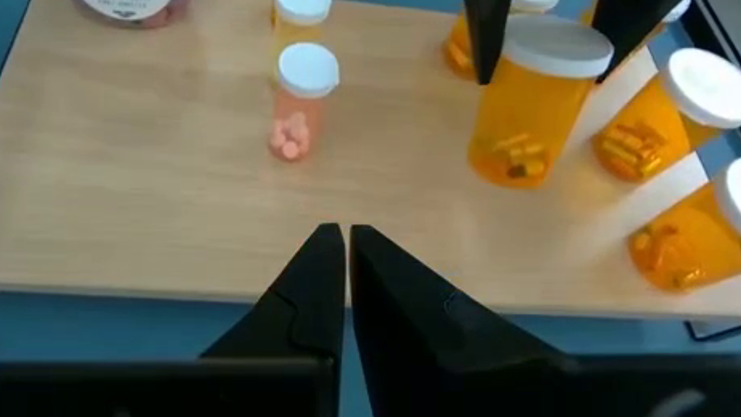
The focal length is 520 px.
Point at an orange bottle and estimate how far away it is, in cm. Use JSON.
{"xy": [534, 103], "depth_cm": 20.9}
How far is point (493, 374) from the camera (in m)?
0.048
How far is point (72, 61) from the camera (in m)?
0.281
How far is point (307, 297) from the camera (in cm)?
7.3
